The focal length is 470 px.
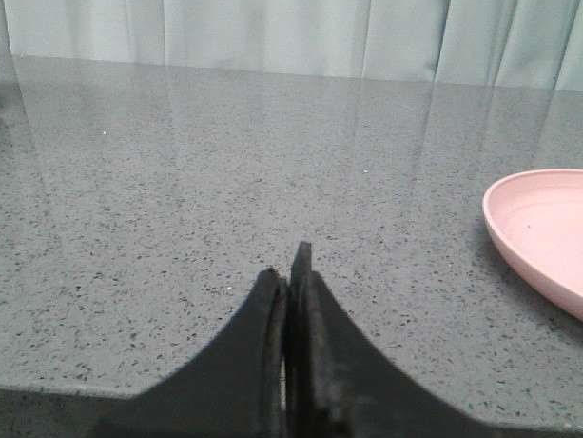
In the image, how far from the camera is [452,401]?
0.19 metres

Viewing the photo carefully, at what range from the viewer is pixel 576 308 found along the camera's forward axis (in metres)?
0.21

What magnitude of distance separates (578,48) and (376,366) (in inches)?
32.15

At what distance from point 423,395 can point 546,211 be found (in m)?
0.30

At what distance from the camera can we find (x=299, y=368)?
96mm

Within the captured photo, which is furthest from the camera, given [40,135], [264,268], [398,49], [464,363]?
[398,49]

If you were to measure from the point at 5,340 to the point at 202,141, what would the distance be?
273 mm

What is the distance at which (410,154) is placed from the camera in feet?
1.43

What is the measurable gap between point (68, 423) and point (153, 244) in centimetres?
11.3

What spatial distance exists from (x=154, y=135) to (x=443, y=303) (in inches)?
12.79

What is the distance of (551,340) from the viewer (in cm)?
21.9

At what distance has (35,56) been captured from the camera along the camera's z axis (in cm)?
77.4

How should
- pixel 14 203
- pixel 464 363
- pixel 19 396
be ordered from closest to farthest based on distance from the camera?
pixel 19 396, pixel 464 363, pixel 14 203

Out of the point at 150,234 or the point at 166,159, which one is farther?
the point at 166,159

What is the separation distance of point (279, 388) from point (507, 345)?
0.530 feet

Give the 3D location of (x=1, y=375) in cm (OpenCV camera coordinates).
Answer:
(-11.5, 6.2, 19.0)

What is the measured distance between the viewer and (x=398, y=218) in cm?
31.9

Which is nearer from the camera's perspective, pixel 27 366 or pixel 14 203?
pixel 27 366

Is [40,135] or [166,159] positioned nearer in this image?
[166,159]

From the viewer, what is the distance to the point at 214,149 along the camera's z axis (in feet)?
1.41

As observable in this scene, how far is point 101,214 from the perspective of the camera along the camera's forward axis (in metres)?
0.31

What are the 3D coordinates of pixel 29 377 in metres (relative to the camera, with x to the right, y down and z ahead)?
(-0.104, 0.063, 0.190)

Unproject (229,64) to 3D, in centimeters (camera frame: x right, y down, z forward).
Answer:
(-10.1, -25.3, 75.5)
